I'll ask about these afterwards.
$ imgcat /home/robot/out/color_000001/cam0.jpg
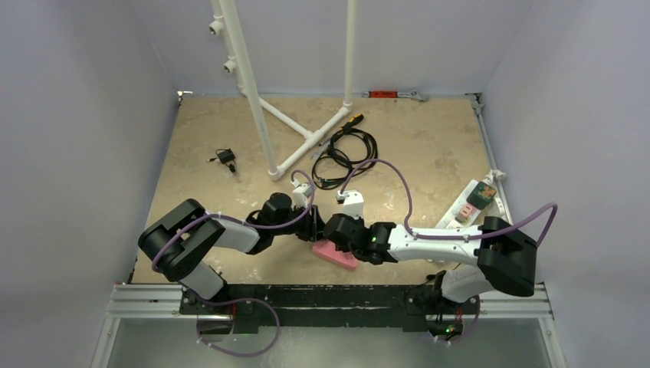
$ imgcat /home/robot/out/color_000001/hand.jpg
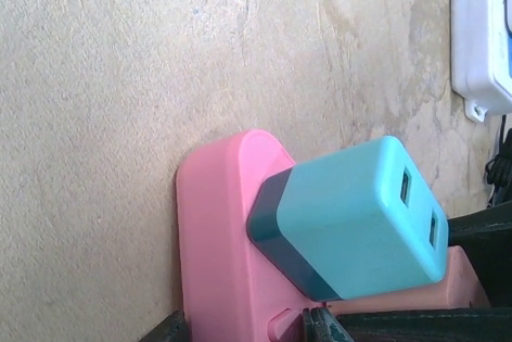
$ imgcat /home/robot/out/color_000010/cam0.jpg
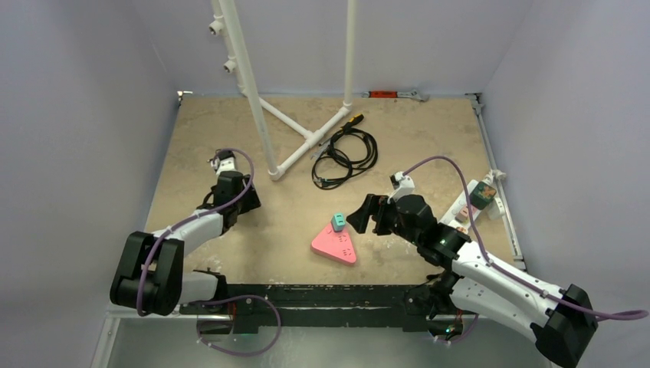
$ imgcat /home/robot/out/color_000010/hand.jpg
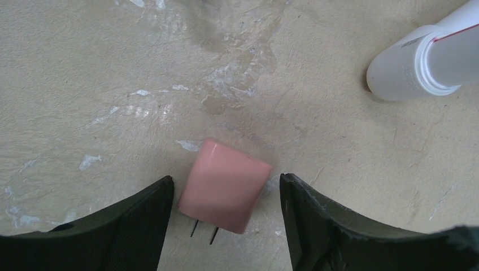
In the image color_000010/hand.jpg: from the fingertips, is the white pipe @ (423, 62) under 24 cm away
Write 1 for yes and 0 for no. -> 1
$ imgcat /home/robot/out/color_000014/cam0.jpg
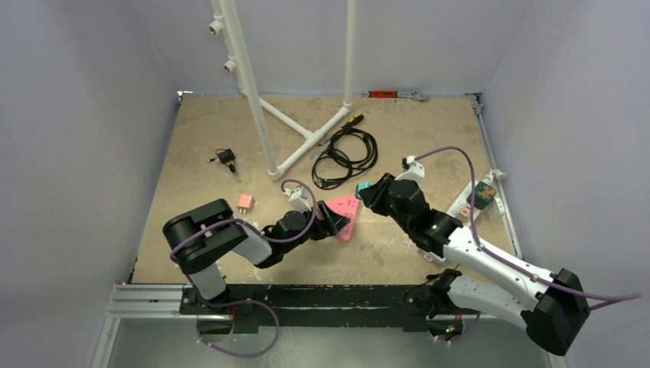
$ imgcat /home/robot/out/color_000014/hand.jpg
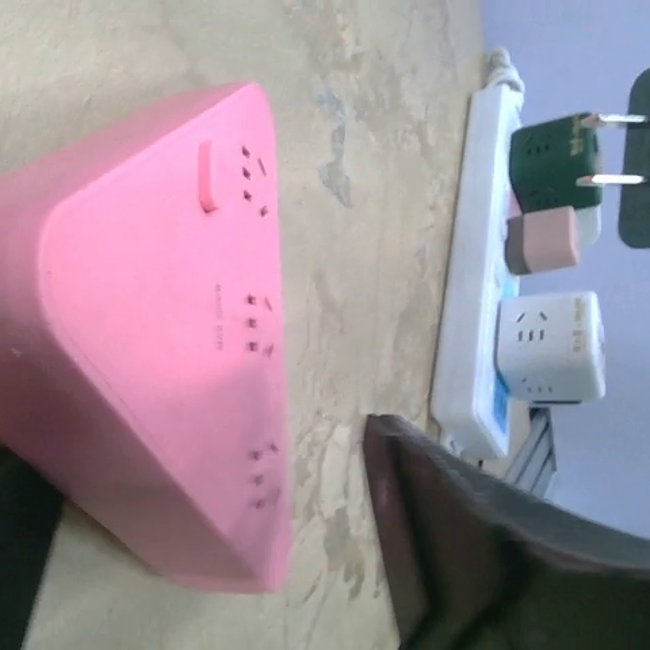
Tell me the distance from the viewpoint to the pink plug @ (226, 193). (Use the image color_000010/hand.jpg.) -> Roughly 13.1 cm from the viewpoint.
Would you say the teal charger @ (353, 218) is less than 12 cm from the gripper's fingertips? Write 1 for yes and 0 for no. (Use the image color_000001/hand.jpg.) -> 1
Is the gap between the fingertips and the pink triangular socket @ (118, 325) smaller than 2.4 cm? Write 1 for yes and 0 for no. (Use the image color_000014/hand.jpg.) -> 0
